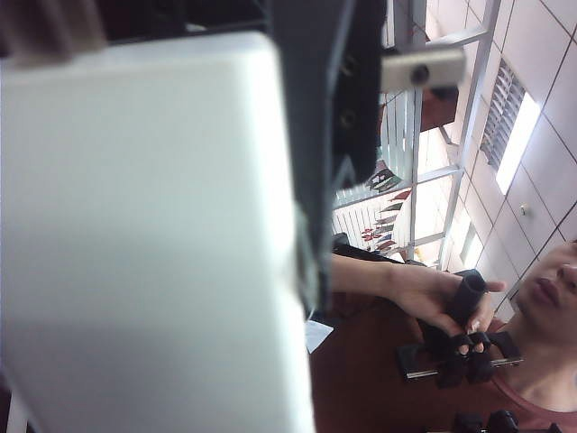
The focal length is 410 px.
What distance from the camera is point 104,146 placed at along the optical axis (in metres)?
0.067

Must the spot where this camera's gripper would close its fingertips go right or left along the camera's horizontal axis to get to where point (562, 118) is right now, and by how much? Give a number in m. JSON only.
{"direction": "right", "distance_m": 1.333}

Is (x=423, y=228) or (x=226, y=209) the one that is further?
(x=423, y=228)

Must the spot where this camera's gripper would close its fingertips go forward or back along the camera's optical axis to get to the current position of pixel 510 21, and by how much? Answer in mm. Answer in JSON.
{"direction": "forward", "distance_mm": 2119}

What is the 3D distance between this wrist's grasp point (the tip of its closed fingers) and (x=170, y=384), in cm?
2.1

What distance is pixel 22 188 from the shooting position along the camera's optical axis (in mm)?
68

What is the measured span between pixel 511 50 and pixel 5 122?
8.864ft

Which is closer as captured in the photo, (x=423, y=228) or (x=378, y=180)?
(x=378, y=180)

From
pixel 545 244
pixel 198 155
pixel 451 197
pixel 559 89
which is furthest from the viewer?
pixel 451 197

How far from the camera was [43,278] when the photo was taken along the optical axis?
0.240ft

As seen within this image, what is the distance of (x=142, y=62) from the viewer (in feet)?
0.207

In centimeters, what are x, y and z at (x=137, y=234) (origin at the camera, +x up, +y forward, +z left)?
(-0.3, 7.1, 2.8)

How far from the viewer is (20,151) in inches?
2.61

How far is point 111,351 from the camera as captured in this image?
7.8cm

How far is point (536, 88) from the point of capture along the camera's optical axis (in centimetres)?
217.5

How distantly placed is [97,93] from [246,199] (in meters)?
0.029

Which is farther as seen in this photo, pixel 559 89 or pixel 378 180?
pixel 378 180

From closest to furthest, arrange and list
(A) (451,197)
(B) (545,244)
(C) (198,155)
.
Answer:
(C) (198,155)
(B) (545,244)
(A) (451,197)

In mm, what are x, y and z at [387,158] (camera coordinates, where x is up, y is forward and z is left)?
(379, 2636, -585)

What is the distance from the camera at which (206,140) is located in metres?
0.068

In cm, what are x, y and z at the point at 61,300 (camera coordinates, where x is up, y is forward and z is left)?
(-1.5, 7.5, 4.3)

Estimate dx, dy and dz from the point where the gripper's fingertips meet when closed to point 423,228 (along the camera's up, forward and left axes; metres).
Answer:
(-0.062, 3.510, -1.125)

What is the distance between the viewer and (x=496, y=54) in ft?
8.008

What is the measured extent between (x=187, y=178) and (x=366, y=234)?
3.318 m

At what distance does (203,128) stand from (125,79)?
0.014 m
